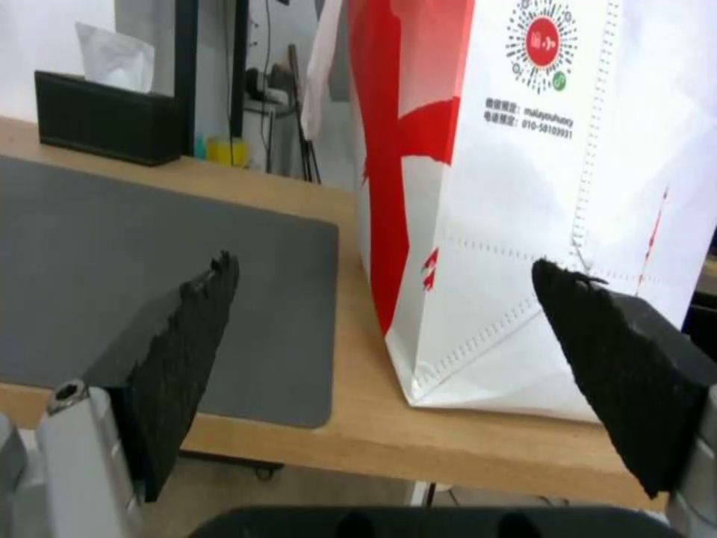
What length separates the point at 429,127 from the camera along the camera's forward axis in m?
0.234

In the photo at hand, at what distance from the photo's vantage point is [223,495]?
3.616 ft

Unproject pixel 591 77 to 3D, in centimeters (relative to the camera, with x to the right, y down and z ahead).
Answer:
(14.1, -8.7, 21.9)

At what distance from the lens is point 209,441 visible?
0.771ft

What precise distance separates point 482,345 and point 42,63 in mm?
977

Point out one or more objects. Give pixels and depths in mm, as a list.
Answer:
- black tissue box (104, 114): 647 mm

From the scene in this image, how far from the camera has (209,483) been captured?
44.20 inches

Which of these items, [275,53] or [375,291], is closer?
[375,291]

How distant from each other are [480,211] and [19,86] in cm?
99.9

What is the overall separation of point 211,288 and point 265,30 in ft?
8.430

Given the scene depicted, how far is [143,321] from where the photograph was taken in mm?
85

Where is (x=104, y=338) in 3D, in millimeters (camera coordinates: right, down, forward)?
(-189, 39, 268)

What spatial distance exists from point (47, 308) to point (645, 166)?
0.436 m

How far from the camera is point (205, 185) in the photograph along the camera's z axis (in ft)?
2.089

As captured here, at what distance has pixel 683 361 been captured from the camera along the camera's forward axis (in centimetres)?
7.5

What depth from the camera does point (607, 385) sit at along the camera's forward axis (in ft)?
0.299

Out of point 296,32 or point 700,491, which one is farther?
point 296,32

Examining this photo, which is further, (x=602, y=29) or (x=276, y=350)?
(x=276, y=350)
